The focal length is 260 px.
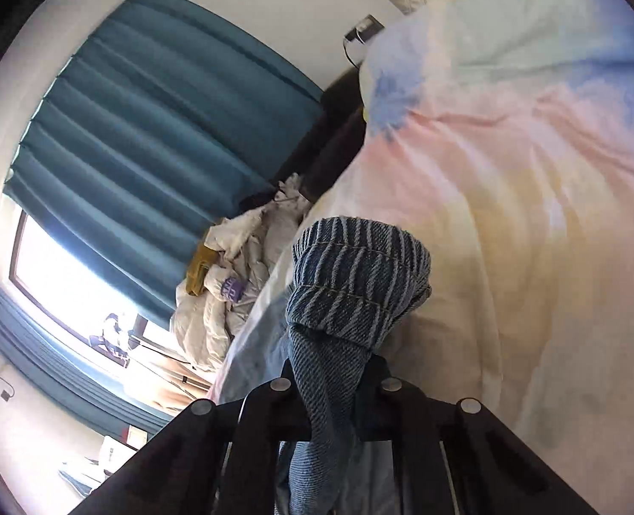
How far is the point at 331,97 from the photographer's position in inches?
51.68

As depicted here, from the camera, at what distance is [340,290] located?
3.60 inches

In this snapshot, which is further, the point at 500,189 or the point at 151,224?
the point at 151,224

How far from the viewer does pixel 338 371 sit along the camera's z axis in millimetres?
82

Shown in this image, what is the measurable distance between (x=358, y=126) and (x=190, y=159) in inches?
37.66

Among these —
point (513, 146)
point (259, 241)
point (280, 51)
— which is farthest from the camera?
point (280, 51)

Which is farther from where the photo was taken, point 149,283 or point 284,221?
point 149,283

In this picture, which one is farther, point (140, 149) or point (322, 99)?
point (322, 99)

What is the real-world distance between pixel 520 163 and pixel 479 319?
0.591 feet

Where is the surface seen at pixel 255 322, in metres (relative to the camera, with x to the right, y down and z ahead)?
(-0.129, 0.134, 0.522)

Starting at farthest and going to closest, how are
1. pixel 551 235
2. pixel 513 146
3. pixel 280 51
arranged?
pixel 280 51 > pixel 513 146 > pixel 551 235

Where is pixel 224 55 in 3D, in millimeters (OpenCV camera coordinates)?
(-575, -1211, 1144)

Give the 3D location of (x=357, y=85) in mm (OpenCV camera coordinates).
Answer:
(179, -817, 1033)

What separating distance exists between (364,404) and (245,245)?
1.005 m

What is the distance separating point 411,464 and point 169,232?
5.121 ft

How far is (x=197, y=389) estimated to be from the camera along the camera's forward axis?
1.352m

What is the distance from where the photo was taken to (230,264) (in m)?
1.027

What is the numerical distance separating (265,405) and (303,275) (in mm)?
50

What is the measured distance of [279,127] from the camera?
1.408 m

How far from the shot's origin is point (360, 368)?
0.083m

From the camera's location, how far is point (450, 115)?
0.338 m

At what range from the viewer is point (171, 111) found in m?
1.112

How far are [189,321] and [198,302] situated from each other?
0.339ft
